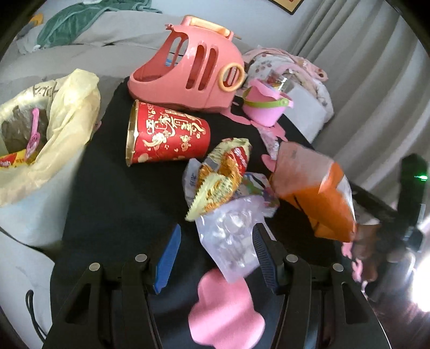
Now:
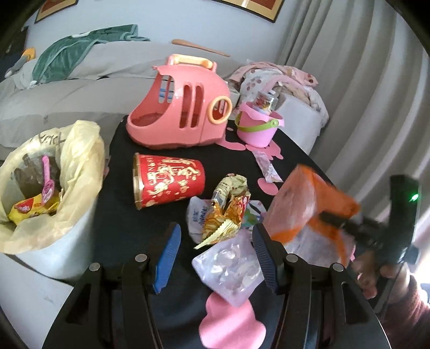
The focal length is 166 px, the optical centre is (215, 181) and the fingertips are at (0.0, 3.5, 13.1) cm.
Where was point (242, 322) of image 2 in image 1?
[239, 313]
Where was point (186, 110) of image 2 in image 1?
[195, 71]
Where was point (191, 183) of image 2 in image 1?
[194, 141]
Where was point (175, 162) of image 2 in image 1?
[179, 115]
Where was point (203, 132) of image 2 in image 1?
[210, 97]
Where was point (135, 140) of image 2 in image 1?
[135, 96]
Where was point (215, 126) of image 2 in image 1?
[223, 93]
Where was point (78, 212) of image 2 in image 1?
[58, 162]
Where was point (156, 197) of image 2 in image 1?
[152, 150]
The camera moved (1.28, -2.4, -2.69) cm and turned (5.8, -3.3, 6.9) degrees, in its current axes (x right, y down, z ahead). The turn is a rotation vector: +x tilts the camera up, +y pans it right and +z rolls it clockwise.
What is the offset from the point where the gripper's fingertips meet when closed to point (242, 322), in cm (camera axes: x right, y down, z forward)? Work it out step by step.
In image 1: (239, 313)
Lens distortion: large, but it has little effect on this depth
Without the rotation = (239, 313) rotated by (-5.8, 3.3, -6.9) degrees = (270, 340)
Disparity in x = 270 - 242 = 28 px
Pixels from centre = 270 - 215 = 55 px
Depth = (focal length * move right - pixels from centre * move ahead) / disparity = (166 * 1.28 - 55 * (-2.69)) / 28 = (212.48 - (-147.95)) / 28 = 360.43 / 28 = 12.9 cm
Right of the camera ≈ 2.9 cm
Down from the camera ≈ 15.3 cm
From the fingertips = (right, down, depth) - fingertips = (2.9, 15.3, 12.9) - (0.0, 3.5, 13.1) = (2.9, 11.8, -0.2) cm
Would the fingertips close on that exact spot? no
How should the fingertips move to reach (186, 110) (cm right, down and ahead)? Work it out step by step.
In image 1: (195, 71)
Lens distortion: too large to triangulate
Depth by eye ≈ 25.1 cm
Right of the camera ≈ -4.9 cm
Down from the camera ≈ -11.8 cm
From the fingertips = (right, down, depth) - fingertips = (-4.9, -11.8, 25.1) - (0.0, 3.5, 13.1) = (-4.9, -15.3, 12.0) cm
Would the fingertips close on that exact spot? no
